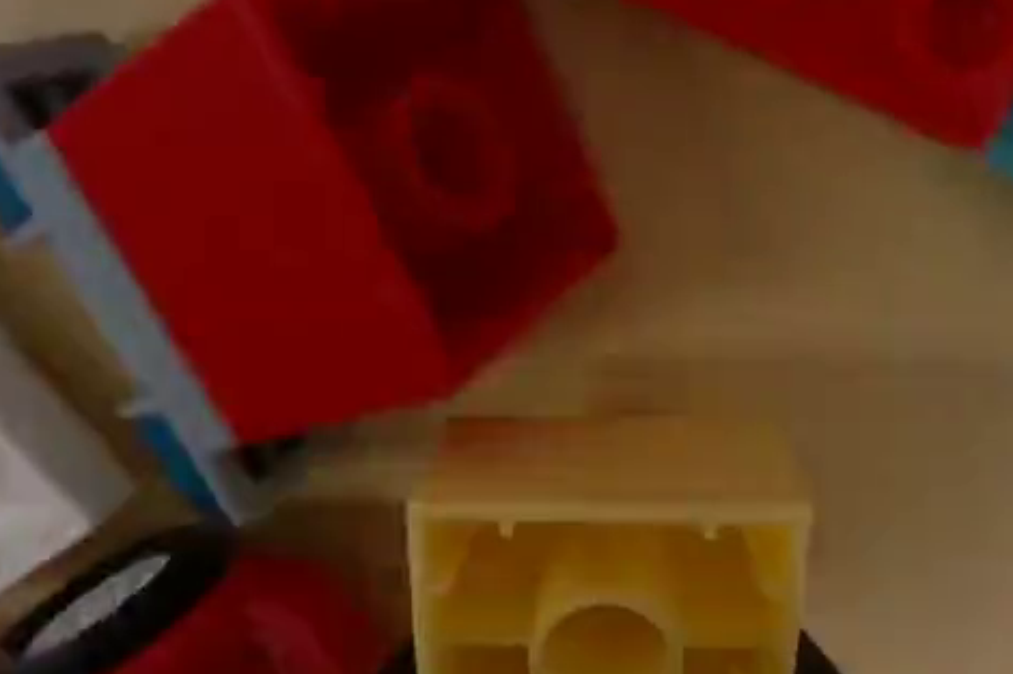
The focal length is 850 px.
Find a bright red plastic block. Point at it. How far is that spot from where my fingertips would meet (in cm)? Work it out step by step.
Where the fingertips would meet: pixel (606, 666), depth ≈ 9.5 cm
Bright red plastic block: pixel (337, 175), depth ≈ 6.4 cm
Ahead = object depth - fingertip depth = 6.4 - 9.5 = -3.1 cm
Right of the fingertips ≈ -2.1 cm
Down from the fingertips ≈ -4.9 cm
Straight-line distance = √(ahead² + right² + down²) = √((-3.1)² + (-2.1)² + (-4.9)²) = 6.2 cm
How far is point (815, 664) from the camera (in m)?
0.076
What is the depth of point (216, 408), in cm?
7.8
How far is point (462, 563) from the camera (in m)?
0.074
